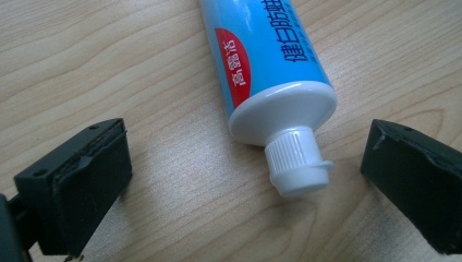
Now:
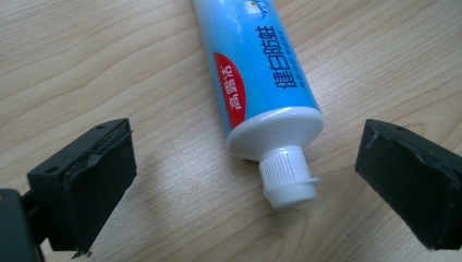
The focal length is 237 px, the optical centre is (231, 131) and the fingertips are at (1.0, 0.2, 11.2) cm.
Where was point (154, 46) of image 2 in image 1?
[152, 28]
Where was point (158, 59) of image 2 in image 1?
[156, 41]
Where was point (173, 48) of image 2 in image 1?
[173, 30]
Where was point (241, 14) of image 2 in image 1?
out of view
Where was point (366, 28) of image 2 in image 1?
[378, 11]
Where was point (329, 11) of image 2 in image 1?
out of view
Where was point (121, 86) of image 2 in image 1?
[116, 69]
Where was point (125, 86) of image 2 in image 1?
[121, 69]
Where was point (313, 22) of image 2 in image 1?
[321, 4]
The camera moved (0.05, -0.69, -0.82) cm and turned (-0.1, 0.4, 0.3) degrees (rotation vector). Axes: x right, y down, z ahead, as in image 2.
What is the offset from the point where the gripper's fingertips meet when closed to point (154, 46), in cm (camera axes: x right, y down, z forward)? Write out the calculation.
In image 1: (152, 28)
Lens distortion: small
With the camera's turn undone = (152, 28) rotated by (0.1, -0.4, -0.3) degrees = (150, 28)
Disparity in y = 28 - 46 = -18 px
Pixels from centre = 28 - 131 = -103 px
Depth = (focal length * move down - pixels from centre * move ahead) / disparity = (237 * (-0.69) - (-103) * (-0.82)) / (-18) = (-163.53 - 84.46) / (-18) = -247.99 / (-18) = 13.8 cm
Right of the camera = (x - centre x) * depth / focal length = (154 - 231) * 13.8 / 237 = -4.5 cm
Down from the camera = (y - centre y) * depth / focal length = (46 - 131) * 13.8 / 237 = -4.9 cm
From the fingertips = (right, down, depth) - fingertips = (-4.5, -4.9, 13.8) - (1.0, 0.2, 11.2) = (-5.5, -5.1, 2.6) cm
Between the fingers? no
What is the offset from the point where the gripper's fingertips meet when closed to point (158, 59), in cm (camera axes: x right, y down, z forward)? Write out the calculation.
In image 1: (156, 41)
Lens distortion: small
With the camera's turn undone = (156, 41) rotated by (0.1, -0.4, -0.3) degrees = (154, 41)
Disparity in y = 41 - 59 = -18 px
Pixels from centre = 41 - 131 = -90 px
Depth = (focal length * move down - pixels from centre * move ahead) / disparity = (237 * (-0.69) - (-90) * (-0.82)) / (-18) = (-163.53 - 73.8) / (-18) = -237.33 / (-18) = 13.2 cm
Right of the camera = (x - centre x) * depth / focal length = (158 - 231) * 13.2 / 237 = -4.1 cm
Down from the camera = (y - centre y) * depth / focal length = (59 - 131) * 13.2 / 237 = -4.0 cm
From the fingertips = (right, down, depth) - fingertips = (-4.1, -4.0, 13.2) - (1.0, 0.2, 11.2) = (-5.1, -4.2, 2.0) cm
Between the fingers? no
